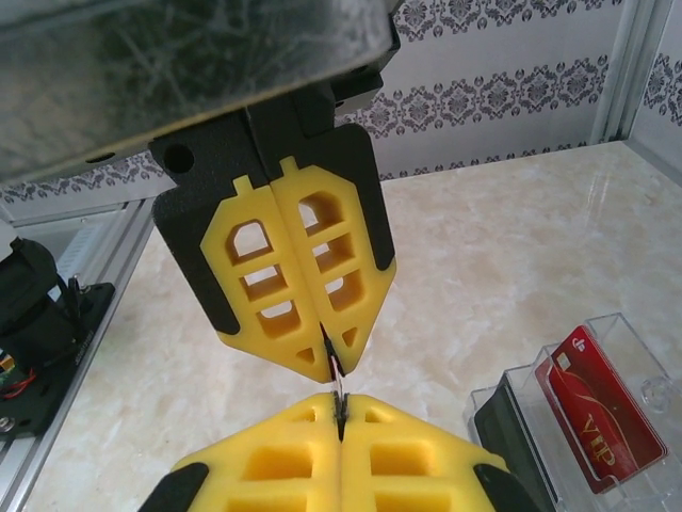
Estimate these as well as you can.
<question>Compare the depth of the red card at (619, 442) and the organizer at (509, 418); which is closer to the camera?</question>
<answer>the red card</answer>
